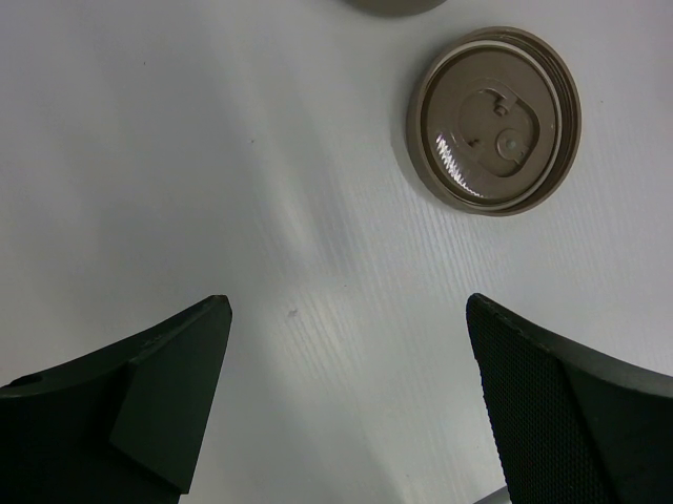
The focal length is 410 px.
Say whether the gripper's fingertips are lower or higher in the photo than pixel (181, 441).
Higher
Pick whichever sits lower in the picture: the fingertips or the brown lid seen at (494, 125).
The fingertips
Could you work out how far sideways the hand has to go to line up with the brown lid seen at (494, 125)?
Right 9.8 cm
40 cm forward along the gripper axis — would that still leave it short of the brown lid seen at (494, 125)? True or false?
False
